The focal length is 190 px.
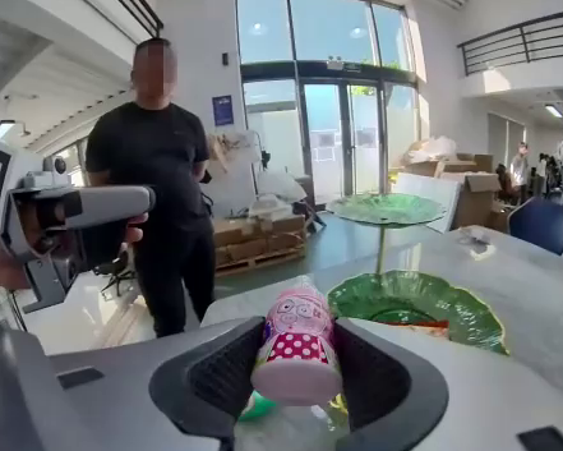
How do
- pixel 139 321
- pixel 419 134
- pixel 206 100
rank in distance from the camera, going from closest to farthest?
1. pixel 139 321
2. pixel 206 100
3. pixel 419 134

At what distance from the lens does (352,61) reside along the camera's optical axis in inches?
100.49

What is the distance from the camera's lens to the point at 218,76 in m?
2.305

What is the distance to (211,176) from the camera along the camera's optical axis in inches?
101.40

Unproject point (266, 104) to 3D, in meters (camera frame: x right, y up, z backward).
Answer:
(-0.270, 1.875, -2.718)

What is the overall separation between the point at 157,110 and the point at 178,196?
35.9 centimetres

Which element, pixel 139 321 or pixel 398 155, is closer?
pixel 139 321

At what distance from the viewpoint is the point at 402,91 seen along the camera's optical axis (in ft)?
9.064

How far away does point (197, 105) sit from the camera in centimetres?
239.9

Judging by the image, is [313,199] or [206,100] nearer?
[206,100]

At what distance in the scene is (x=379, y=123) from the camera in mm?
2944

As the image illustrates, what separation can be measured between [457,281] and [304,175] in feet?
8.912

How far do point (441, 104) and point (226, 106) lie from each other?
12.527ft

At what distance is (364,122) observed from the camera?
294.0 centimetres

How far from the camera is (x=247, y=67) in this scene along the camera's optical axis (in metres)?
2.458

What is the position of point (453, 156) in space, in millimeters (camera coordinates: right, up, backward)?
(2591, 1065, -2177)

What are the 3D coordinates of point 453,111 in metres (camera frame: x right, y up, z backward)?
(3.333, 2.278, -2.601)

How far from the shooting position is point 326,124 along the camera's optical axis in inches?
114.22

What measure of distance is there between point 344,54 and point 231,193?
2992 millimetres

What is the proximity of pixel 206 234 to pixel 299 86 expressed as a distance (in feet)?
9.550

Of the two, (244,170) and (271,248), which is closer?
(271,248)

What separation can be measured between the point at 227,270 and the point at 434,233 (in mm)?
2537

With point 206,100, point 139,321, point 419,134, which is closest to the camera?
point 139,321
